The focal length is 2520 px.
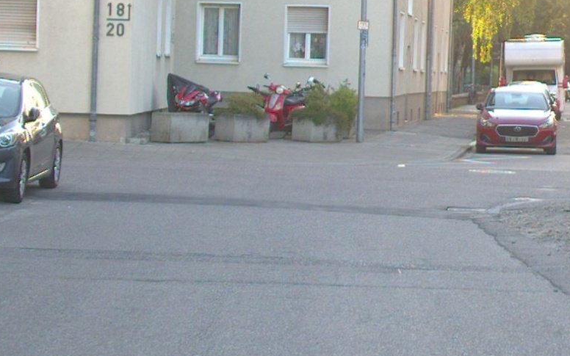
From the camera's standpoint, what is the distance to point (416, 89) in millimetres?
65983

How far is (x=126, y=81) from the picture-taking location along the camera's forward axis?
161 ft

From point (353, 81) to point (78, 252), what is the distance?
4368 cm

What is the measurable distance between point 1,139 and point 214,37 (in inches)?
1550

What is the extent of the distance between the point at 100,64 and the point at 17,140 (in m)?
19.9

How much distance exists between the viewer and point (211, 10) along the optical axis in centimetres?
6581

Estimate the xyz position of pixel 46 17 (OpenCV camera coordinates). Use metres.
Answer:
(-4.65, -3.13, 49.50)

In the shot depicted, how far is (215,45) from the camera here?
65855 mm

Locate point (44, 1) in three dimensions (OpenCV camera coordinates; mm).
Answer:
(-4690, -3447, 49510)

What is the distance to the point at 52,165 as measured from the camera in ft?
99.3

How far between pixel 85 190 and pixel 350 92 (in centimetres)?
2322

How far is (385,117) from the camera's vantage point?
5503 cm

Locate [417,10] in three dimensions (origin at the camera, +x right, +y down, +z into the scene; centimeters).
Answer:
(348, -437, 6586)

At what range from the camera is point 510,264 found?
22378mm

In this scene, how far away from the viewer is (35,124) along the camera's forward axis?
29.7 meters

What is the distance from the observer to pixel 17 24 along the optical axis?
49.5m
